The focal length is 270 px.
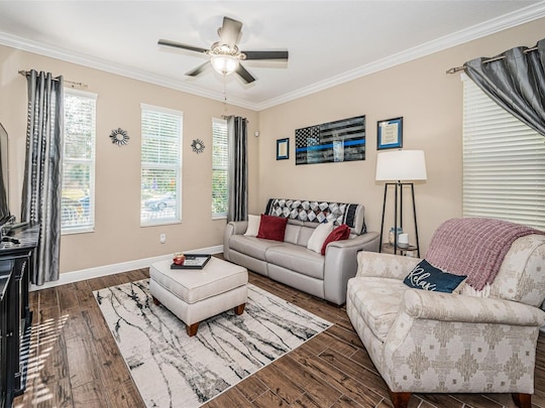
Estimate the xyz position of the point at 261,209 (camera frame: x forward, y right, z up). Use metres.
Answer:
(5.38, -0.23, -0.10)

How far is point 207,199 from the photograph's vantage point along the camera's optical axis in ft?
15.1

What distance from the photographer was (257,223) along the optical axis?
4.23m

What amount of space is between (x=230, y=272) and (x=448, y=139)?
2.72 metres

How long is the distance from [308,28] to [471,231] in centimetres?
238

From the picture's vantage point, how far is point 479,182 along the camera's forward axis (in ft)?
9.40

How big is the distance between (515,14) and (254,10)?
2.37m

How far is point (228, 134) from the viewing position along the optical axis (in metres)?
4.75

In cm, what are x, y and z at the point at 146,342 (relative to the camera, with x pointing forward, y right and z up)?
(209, -102, -112)

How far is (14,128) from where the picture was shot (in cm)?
277

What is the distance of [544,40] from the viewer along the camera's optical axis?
2411 mm

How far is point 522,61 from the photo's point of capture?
99.7 inches

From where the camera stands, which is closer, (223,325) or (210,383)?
(210,383)

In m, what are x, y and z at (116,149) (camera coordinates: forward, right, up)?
(3.53, -2.15, 0.75)

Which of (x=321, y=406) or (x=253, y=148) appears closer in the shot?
(x=321, y=406)

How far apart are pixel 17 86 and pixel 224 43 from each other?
2.45 meters

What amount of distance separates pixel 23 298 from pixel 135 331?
96 centimetres

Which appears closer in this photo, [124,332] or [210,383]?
[210,383]

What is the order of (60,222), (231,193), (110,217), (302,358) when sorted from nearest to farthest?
(302,358) < (60,222) < (110,217) < (231,193)

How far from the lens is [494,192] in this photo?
279cm

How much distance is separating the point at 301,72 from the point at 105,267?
3821 mm

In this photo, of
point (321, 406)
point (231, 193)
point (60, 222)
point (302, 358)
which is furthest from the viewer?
point (231, 193)

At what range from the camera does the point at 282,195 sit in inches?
193
